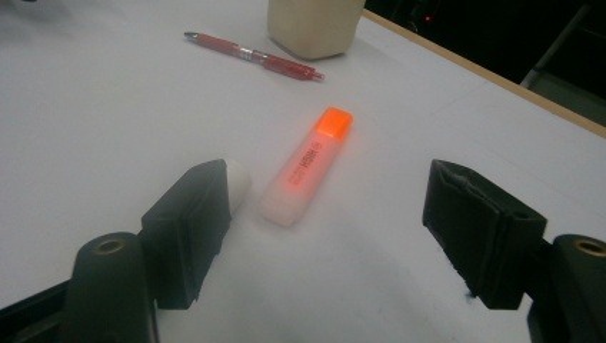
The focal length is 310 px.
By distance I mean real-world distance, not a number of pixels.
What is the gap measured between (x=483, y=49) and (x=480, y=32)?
9.1 centimetres

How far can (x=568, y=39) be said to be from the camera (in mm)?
1259

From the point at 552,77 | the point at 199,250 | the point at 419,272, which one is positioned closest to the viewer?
the point at 199,250

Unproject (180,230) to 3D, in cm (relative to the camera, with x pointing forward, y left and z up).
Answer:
(6.7, 2.6, -1.3)

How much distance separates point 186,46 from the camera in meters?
0.308

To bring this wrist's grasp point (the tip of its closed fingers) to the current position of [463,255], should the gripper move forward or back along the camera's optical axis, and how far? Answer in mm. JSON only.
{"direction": "back", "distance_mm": 31}

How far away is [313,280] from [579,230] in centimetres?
20.5

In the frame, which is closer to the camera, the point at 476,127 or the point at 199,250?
the point at 199,250

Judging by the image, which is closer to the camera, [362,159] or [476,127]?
[362,159]

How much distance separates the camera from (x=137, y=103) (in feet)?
0.760

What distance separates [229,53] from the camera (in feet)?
1.015

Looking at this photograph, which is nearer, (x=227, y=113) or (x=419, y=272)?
(x=419, y=272)

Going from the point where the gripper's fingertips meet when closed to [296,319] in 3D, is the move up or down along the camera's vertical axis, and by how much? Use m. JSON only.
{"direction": "down", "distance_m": 0.062}

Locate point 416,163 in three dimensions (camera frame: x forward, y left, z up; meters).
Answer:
(0.242, -0.089, 0.006)

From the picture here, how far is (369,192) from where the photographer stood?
21.0 cm

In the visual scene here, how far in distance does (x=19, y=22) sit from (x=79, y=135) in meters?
0.180

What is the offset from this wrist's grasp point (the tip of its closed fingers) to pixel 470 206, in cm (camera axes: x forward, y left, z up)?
(-3.4, -3.4, -0.2)

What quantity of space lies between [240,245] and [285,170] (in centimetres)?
5.3

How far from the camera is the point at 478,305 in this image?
6.51 inches

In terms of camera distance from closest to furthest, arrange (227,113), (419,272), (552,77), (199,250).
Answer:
1. (199,250)
2. (419,272)
3. (227,113)
4. (552,77)

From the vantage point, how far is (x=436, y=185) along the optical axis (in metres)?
0.092

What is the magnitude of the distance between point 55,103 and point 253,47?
188mm

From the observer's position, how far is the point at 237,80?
0.280 m

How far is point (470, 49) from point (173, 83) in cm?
177.2

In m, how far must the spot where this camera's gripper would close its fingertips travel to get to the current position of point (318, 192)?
0.089

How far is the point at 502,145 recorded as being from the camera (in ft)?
0.939

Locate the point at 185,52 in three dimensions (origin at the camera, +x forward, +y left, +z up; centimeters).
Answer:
(30.0, 11.4, 11.6)
